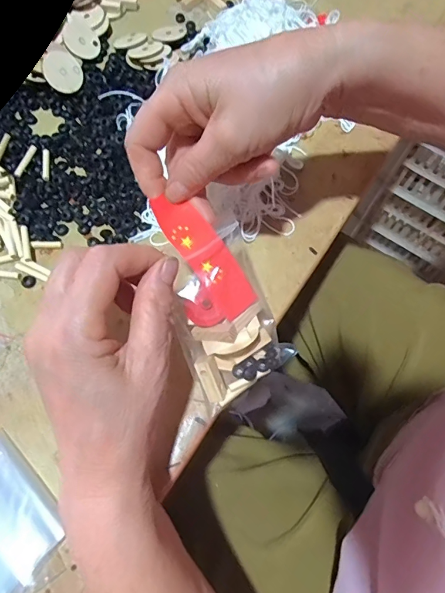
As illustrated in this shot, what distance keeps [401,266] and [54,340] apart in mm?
392

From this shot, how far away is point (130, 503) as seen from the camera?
0.205m

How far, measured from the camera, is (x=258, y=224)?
336mm

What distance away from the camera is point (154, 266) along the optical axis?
0.745 ft

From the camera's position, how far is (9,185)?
34.0 centimetres

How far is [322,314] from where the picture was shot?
448 mm

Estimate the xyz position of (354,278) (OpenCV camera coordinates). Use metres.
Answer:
(0.140, -0.019, 0.440)

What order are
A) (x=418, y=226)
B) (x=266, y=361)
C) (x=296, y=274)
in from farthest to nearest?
(x=418, y=226) > (x=296, y=274) > (x=266, y=361)

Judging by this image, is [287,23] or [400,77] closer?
[400,77]

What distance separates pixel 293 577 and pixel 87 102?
0.458 meters

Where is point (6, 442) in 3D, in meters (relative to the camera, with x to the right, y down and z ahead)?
(-0.145, 0.098, 0.278)

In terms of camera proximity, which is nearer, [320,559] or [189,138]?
[189,138]

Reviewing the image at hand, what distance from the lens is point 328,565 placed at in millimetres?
371

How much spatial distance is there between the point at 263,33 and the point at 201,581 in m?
0.411

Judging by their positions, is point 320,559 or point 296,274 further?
point 320,559

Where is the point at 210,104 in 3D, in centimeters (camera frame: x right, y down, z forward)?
(-0.6, -10.3, 22.1)

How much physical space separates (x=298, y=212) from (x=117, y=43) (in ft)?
0.827

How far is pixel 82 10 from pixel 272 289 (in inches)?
13.61

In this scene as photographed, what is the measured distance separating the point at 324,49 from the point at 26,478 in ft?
1.002

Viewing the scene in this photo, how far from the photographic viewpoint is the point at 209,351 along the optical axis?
0.889 ft

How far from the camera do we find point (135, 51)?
390 millimetres

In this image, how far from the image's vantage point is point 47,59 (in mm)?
363

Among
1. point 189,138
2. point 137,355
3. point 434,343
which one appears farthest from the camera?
point 434,343
